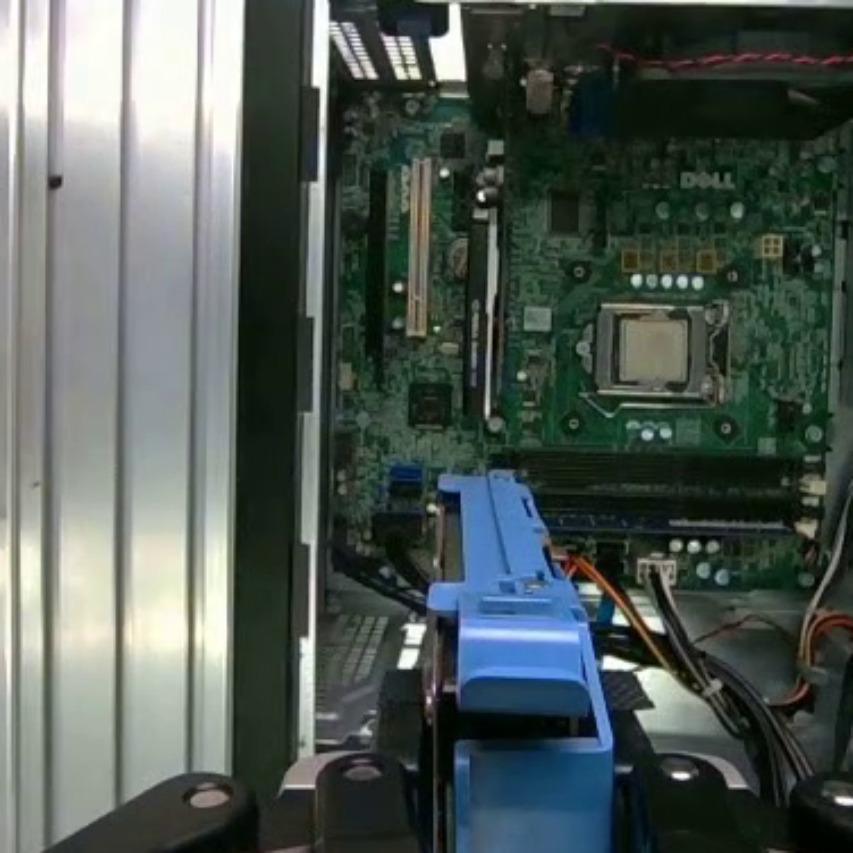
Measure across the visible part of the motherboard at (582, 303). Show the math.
Physical size ≈ 20.3 cm
Opposite edges: (561, 548), (597, 139)
Apparent size = √((597 - 561)² + (548 - 139)²) = 411 px
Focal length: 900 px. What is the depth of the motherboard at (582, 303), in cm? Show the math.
Depth = focal length × physical size / apparent size = 900 × 20.3 / 411 = 44.5 cm
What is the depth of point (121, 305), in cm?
48.0
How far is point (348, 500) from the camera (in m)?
0.455
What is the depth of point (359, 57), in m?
0.400
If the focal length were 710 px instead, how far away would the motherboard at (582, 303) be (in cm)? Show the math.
Depth = focal length × physical size / apparent size = 710 × 20.3 / 411 = 35.1 cm
